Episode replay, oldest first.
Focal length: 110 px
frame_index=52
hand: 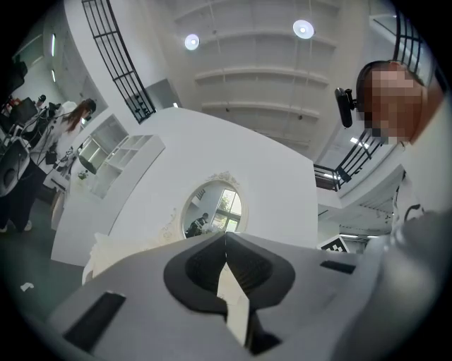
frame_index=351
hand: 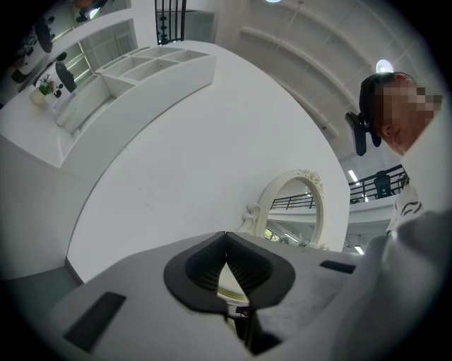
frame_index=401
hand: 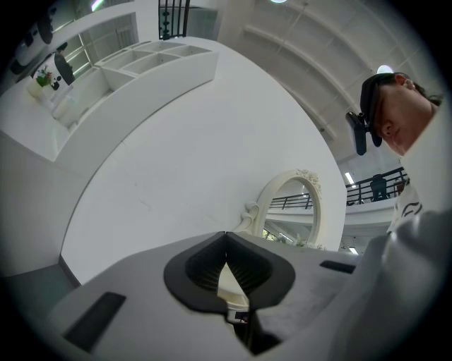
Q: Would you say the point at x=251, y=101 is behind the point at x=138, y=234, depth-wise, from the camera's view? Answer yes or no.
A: Yes
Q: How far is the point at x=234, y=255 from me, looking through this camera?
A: 0.09 metres
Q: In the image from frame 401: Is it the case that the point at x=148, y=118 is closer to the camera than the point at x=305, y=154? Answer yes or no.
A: Yes
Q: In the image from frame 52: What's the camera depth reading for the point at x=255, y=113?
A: 4.10 metres
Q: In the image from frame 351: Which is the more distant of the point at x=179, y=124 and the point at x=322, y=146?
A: The point at x=322, y=146
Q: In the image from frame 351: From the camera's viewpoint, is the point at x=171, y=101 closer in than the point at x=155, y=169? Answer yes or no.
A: No
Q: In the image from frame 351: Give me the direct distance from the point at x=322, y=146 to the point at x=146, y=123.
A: 1.48 metres
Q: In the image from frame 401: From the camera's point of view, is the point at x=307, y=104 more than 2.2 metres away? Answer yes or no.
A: Yes
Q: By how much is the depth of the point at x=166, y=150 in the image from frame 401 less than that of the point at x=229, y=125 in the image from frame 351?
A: 0.15 metres
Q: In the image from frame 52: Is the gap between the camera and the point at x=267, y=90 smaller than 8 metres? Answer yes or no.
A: Yes
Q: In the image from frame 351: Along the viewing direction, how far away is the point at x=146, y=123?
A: 0.49 metres
